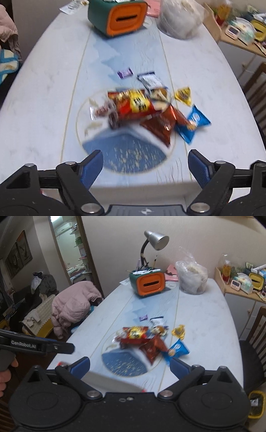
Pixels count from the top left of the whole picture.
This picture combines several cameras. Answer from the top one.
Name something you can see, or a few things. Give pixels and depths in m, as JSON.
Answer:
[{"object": "orange-fronted holder", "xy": [120, 16], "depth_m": 0.612}, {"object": "tabletop", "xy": [31, 117], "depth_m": 0.412}]

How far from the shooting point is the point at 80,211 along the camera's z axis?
59mm

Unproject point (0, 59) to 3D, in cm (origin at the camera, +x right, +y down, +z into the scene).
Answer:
(-76.0, -27.7, 84.0)

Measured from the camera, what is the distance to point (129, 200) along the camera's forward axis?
1.081 feet

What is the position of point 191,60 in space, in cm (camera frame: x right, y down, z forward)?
(22.7, -18.7, 69.3)

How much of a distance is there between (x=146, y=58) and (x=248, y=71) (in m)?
0.79

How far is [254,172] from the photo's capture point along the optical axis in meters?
0.08

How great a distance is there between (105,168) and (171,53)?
1.680 feet

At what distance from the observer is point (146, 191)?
290 mm

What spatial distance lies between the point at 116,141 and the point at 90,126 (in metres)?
0.07

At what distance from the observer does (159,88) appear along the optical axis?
1.685ft

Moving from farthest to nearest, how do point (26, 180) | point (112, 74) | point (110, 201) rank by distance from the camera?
point (112, 74)
point (110, 201)
point (26, 180)

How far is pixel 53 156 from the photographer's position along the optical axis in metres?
0.37

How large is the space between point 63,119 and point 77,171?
0.36 meters

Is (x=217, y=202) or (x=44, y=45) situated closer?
(x=217, y=202)

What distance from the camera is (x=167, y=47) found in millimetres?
717

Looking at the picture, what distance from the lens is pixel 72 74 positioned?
52.5 centimetres

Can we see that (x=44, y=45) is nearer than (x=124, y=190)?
No
